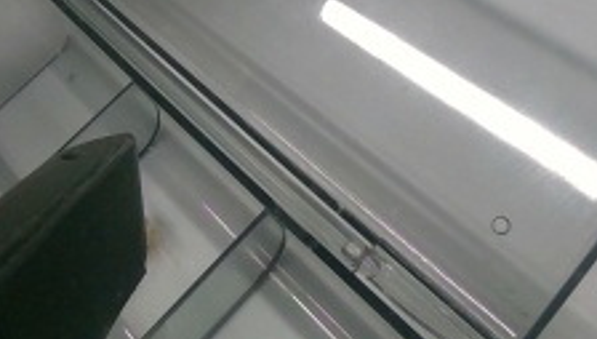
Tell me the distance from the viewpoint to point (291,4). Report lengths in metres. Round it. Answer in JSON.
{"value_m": 0.19}
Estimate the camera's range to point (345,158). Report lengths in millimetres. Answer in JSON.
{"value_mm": 165}
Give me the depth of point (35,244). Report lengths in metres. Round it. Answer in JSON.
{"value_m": 0.07}
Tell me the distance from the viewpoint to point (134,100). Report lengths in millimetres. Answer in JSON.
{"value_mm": 167}
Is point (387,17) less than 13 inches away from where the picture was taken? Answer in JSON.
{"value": true}
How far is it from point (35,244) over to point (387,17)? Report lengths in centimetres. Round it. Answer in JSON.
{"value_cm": 14}
